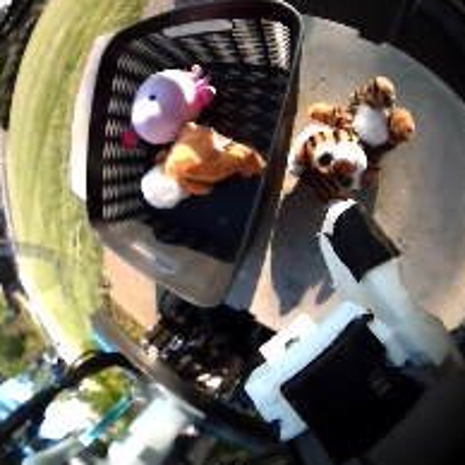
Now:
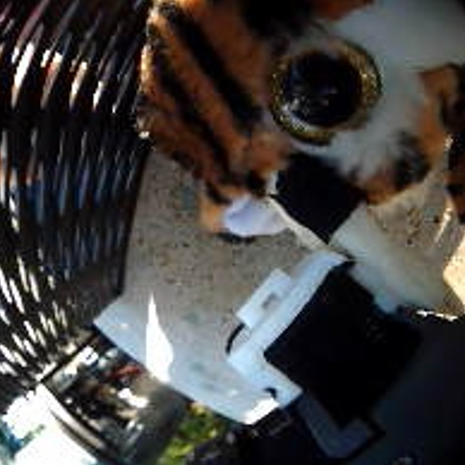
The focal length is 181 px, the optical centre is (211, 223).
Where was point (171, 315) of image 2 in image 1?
[279, 248]
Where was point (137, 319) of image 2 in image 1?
[256, 262]
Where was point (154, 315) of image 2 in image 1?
[269, 252]
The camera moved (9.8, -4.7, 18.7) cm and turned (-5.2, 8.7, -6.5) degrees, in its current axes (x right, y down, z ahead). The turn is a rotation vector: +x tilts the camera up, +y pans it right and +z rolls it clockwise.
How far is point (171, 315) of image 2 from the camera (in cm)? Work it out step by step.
In image 1: (279, 248)
Lens distortion: too large to triangulate
Estimated depth ≈ 13.3 cm
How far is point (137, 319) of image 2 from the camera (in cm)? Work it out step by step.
In image 1: (256, 262)
Lens distortion: too large to triangulate
Estimated depth ≈ 16.0 cm
